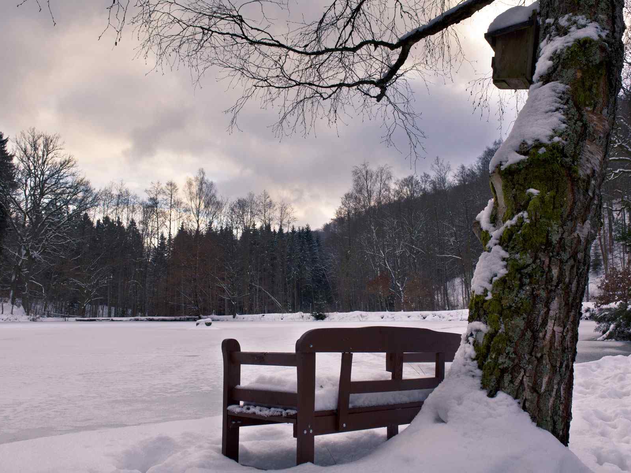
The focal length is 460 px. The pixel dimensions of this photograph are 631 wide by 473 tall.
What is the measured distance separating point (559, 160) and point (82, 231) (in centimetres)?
4562

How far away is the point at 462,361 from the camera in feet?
8.05

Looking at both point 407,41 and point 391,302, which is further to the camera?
point 391,302

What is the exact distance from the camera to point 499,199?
8.25ft

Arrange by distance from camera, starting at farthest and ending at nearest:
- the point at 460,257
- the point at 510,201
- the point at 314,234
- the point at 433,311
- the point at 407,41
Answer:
the point at 314,234
the point at 460,257
the point at 433,311
the point at 407,41
the point at 510,201

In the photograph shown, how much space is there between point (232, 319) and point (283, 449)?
30.2 meters

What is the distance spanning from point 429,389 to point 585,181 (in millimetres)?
1552

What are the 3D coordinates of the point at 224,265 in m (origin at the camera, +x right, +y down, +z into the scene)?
(-7.91, 2.52, 40.13)

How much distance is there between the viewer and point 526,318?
225 cm

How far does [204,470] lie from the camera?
8.11 ft

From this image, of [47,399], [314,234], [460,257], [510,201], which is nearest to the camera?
[510,201]

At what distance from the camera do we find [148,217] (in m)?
44.7

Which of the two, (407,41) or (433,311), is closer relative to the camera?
(407,41)

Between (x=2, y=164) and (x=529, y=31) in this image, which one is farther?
(x=2, y=164)

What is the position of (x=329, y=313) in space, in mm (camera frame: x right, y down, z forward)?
(867, 4821, 28741)

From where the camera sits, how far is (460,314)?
2314cm

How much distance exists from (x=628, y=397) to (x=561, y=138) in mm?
3559

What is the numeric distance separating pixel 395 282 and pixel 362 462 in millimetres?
29380

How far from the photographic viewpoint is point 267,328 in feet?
64.3

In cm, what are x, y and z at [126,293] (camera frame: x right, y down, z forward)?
(-1932, 581, 4696)

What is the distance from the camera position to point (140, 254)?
45506 mm

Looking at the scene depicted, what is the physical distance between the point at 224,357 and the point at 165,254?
1850 inches

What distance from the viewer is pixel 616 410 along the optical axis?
411 cm
